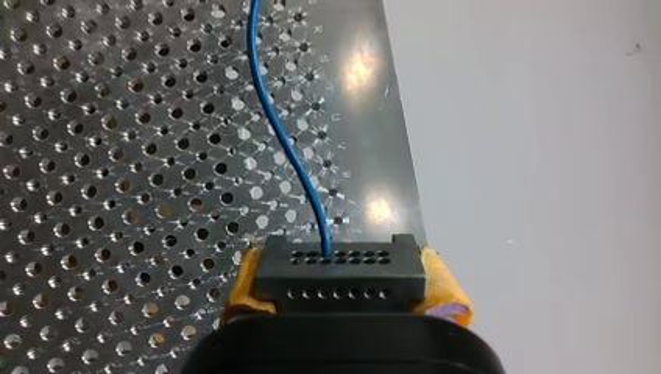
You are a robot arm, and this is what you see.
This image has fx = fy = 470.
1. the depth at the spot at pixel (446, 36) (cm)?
Approximately 34.1 cm.
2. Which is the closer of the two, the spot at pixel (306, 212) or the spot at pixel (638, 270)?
The spot at pixel (306, 212).
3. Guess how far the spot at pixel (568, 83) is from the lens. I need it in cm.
Approximately 36.1 cm.
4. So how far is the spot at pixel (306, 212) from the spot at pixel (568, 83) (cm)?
Approximately 22.5 cm.
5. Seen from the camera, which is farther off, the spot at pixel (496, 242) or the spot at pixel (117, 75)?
The spot at pixel (496, 242).
